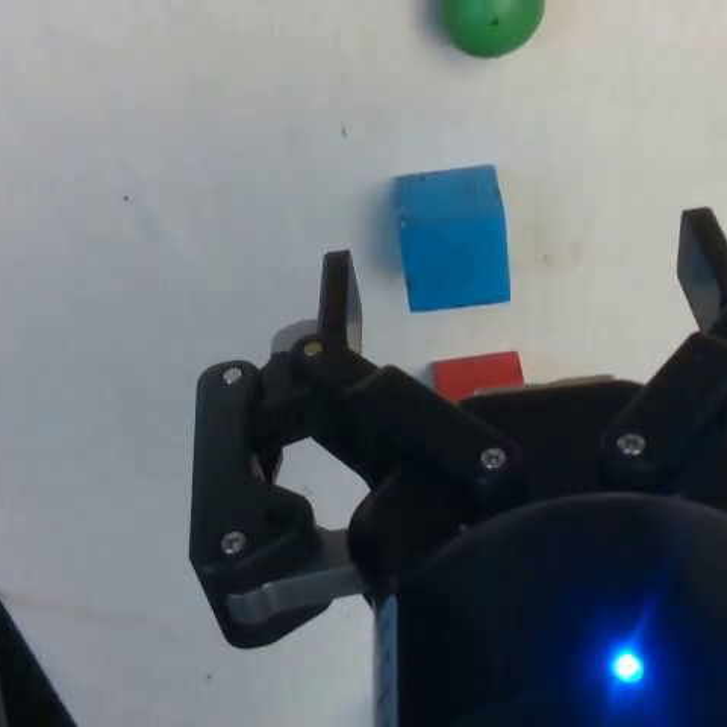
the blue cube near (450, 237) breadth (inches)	2
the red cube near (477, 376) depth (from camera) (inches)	20
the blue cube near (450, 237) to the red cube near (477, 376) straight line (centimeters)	12
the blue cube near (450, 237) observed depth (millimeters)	414
